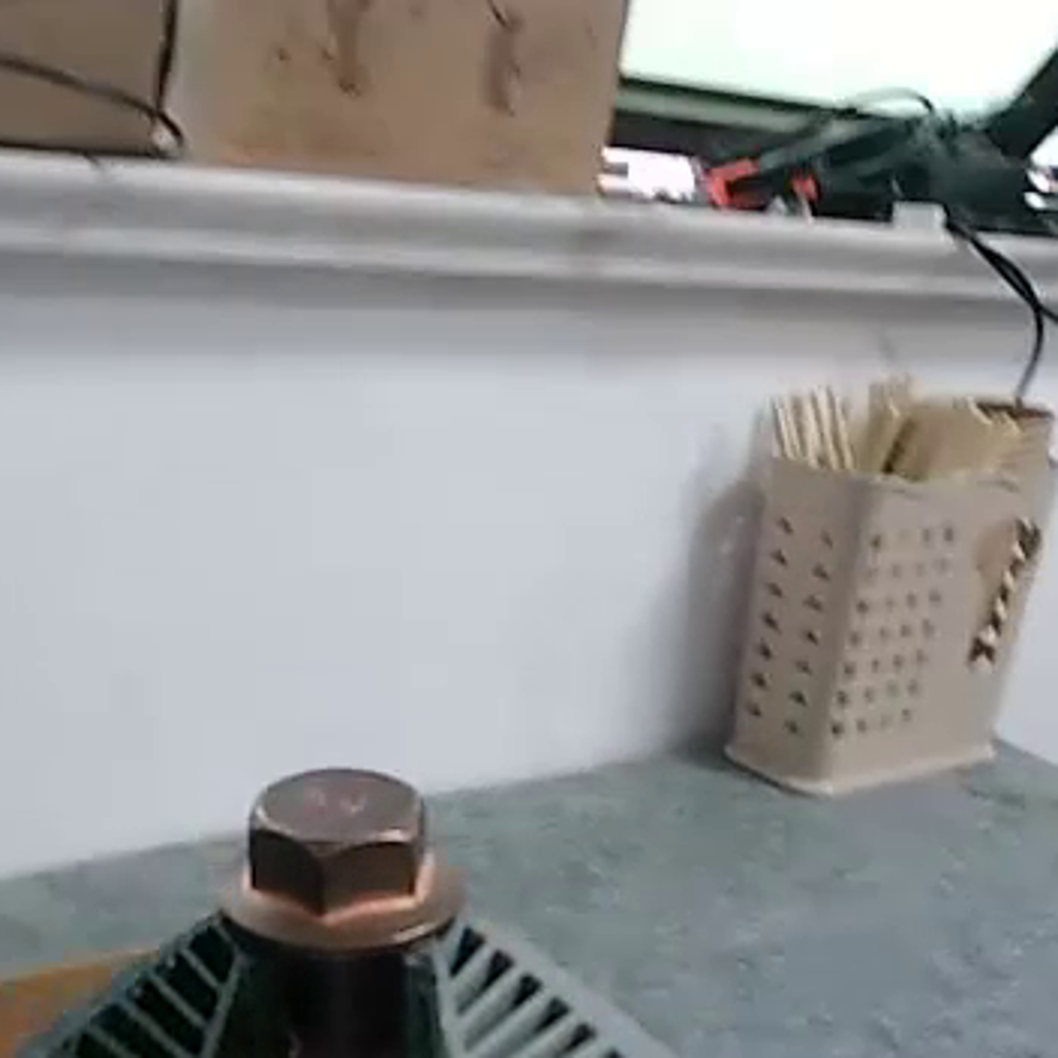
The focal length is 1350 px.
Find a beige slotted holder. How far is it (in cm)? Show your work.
Position in the image: (888, 584)
Edge pixels: (873, 782), (908, 483)
Apparent span = √((908 − 873)² + (782 − 483)²) = 301 px
True span ≈ 15.7 cm
Depth = focal length × true span / apparent span = 1350 × 15.7 / 301 = 70.4 cm
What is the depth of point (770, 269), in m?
0.643
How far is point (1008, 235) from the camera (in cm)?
74.3
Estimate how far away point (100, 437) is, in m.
0.510
